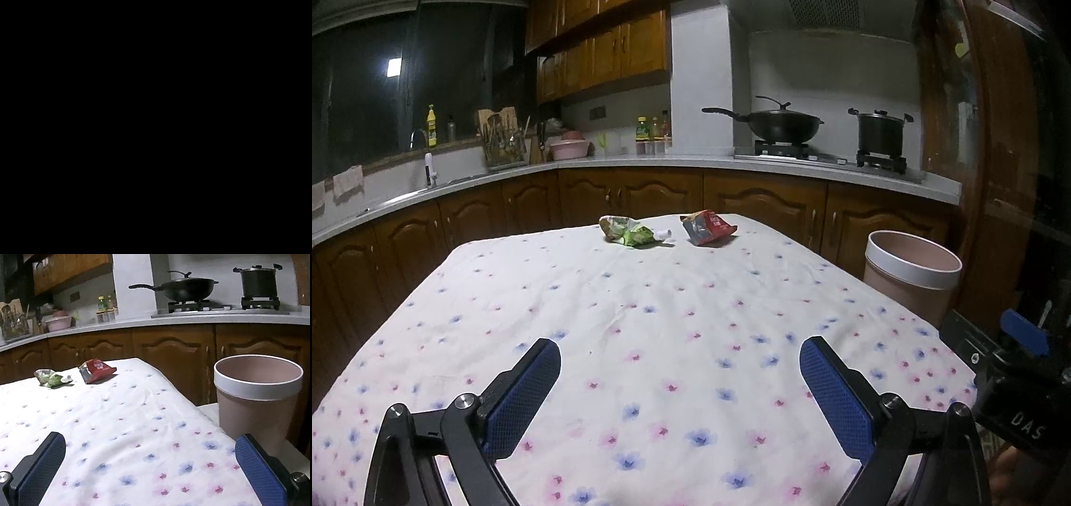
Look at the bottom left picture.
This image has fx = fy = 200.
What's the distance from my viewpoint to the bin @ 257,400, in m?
Its depth is about 0.330 meters.
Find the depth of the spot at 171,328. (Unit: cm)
95.7 centimeters or so.
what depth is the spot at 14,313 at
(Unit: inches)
Estimated at 59.6 inches.
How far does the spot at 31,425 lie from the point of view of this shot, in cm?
31.7 centimeters, roughly.
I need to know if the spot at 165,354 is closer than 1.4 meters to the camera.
Yes.
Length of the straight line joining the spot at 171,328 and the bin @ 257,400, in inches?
That's roughly 27.4 inches.
